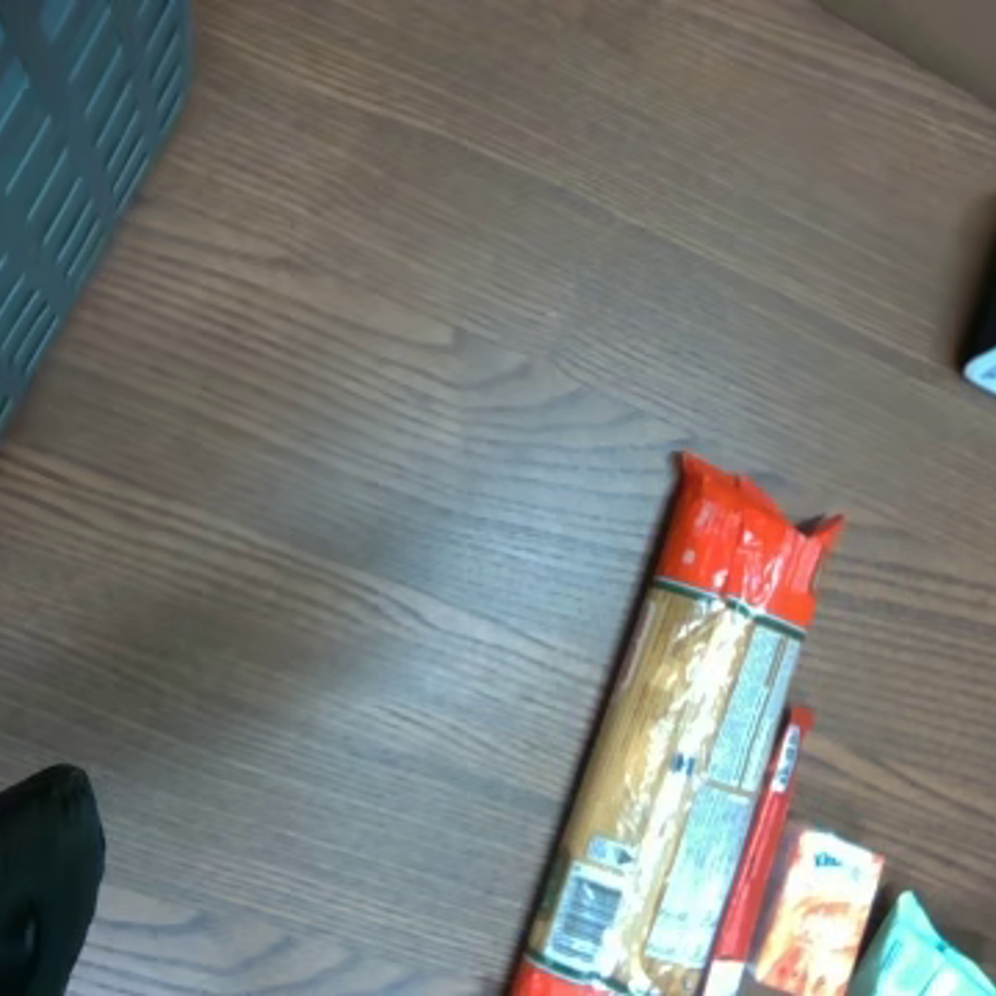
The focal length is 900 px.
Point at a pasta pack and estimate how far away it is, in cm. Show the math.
Location: (651, 845)
Edges: (602, 725), (763, 776)
Size in the image = √((763 − 602)² + (776 − 725)²) = 169 px
True size ≈ 8.0 cm
Distance from the camera = focal length × true size ÷ size in the image = 900 × 8.0 ÷ 169 = 42.6 cm
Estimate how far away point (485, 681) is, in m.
0.425
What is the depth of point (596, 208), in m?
0.454
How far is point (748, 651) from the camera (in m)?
0.420
